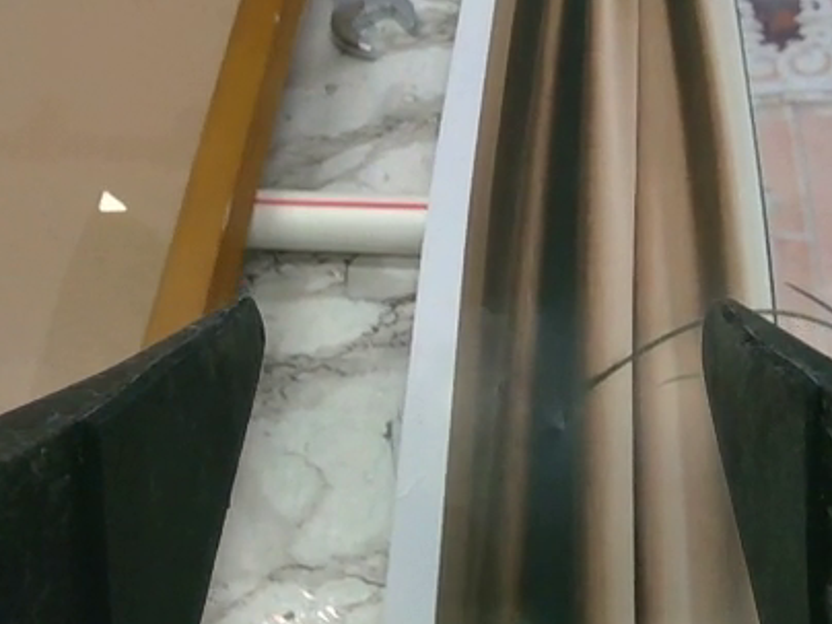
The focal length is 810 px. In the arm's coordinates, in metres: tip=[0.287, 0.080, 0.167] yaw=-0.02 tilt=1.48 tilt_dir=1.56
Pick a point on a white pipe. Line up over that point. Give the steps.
White pipe: at (289, 221)
Spot straight below the gripper: (525, 521)
Offset right in the image ≈ -0.093 m
Offset up in the image ≈ 0.115 m
Image right, in the arm's axes = (cos(yaw), sin(yaw)) = (cos(-0.02), sin(-0.02)) = (1.000, -0.020)
Image up, in the arm's axes = (-sin(yaw), cos(yaw)) = (0.020, 1.000)
Move = offset right · image right + offset up · image up = -0.093 · (1.000, -0.020) + 0.115 · (0.020, 1.000) = (-0.091, 0.117) m
Goal = tip + move = (0.287, 0.080) + (-0.091, 0.117) = (0.196, 0.197) m
Length of the move = √((-0.091)² + 0.117²) = 0.148 m
Lined up already (within 0.02 m)? 0.148 ≥ 0.02, so no
